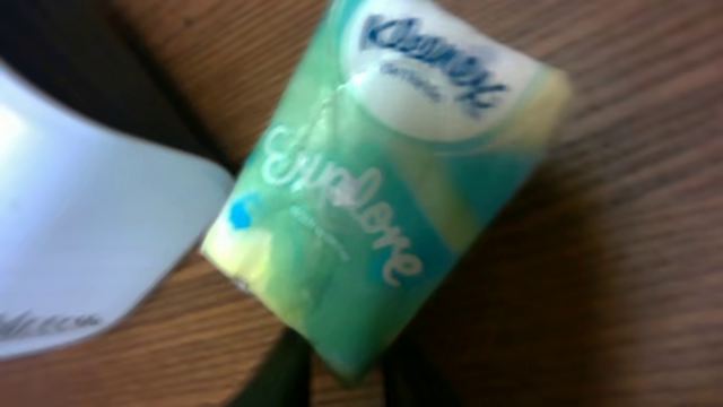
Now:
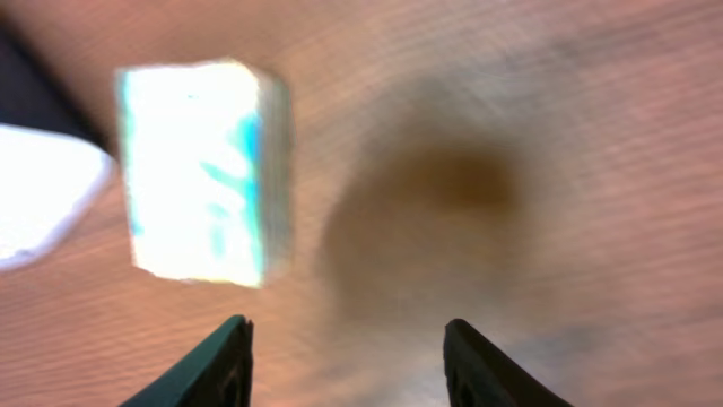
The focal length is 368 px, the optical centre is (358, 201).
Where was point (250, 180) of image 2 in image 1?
moved
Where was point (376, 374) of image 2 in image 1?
out of view
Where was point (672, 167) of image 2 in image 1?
out of view
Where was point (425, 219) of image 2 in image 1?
out of view
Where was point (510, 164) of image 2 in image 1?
out of view
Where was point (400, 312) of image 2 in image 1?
out of view
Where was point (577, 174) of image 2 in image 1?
out of view
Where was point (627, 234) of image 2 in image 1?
out of view
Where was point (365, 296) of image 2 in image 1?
out of view
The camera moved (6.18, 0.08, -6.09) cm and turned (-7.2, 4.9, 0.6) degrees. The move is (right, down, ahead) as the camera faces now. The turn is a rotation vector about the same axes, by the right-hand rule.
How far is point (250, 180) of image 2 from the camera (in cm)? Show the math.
Match in image 1: it moved, so can't triangulate
Depth by eye ≈ 12.4 cm
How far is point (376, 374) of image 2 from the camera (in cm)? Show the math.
Match in image 1: out of view, so can't triangulate
Depth by eye ≈ 15.0 cm
